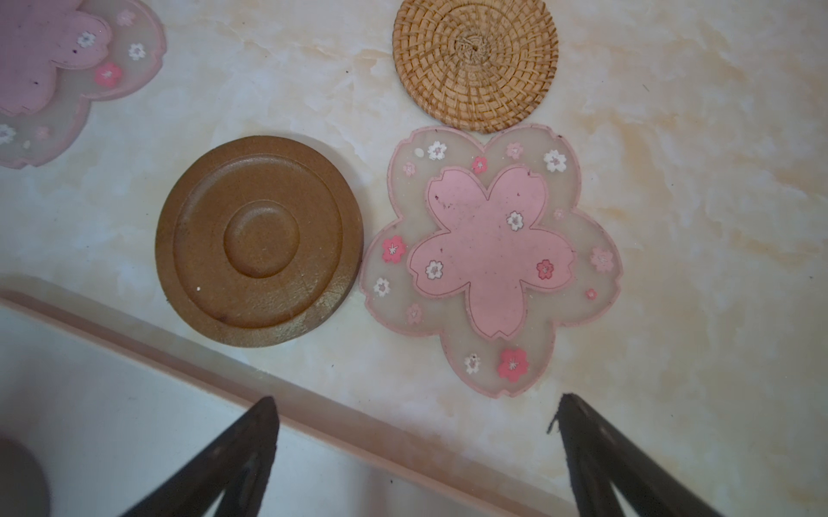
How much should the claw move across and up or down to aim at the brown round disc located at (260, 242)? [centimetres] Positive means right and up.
[-8.9, 1.9]
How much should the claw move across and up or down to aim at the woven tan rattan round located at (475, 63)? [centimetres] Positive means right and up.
[3.7, 10.5]
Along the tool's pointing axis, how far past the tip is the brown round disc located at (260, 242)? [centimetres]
8.5
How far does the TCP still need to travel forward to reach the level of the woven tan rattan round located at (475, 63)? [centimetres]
15.6
